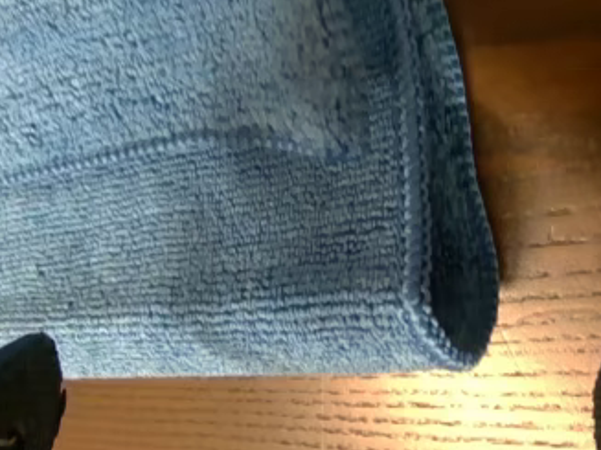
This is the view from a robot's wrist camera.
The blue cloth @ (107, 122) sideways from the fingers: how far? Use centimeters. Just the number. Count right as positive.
-5.0

